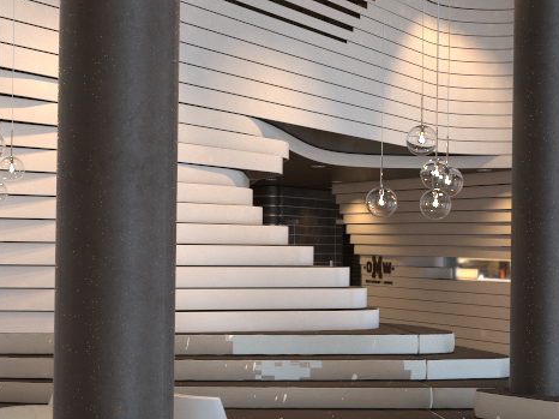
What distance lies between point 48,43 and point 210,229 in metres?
2.17

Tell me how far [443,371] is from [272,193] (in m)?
11.5

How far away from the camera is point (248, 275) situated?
352 inches

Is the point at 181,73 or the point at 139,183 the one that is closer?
the point at 139,183

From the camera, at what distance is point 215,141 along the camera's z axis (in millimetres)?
9899

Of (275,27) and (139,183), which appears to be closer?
(139,183)

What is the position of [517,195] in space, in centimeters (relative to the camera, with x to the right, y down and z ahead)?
(151, -9, 702)

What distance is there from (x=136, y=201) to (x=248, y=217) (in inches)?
259

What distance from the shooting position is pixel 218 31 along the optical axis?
32.6ft

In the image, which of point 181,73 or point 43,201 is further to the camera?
point 181,73

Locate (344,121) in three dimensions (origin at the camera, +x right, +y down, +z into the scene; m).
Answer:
(0.73, -0.99, 12.21)

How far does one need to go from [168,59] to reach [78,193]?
0.49 meters

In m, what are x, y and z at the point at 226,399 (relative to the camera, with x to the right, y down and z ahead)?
(-0.41, 1.44, 8.03)

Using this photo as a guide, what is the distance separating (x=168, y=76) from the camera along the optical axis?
3189mm

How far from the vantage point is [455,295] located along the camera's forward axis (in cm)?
1703

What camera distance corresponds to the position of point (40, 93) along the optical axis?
7.86 m

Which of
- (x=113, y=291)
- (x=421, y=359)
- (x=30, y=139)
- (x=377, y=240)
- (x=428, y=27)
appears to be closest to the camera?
(x=113, y=291)

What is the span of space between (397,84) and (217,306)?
222 inches

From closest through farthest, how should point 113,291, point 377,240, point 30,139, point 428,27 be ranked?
point 113,291, point 30,139, point 428,27, point 377,240

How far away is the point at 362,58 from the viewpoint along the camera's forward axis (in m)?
12.6

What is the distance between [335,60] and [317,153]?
6.86 feet

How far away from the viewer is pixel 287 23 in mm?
11076

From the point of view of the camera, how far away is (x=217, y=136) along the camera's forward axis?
9.94 metres
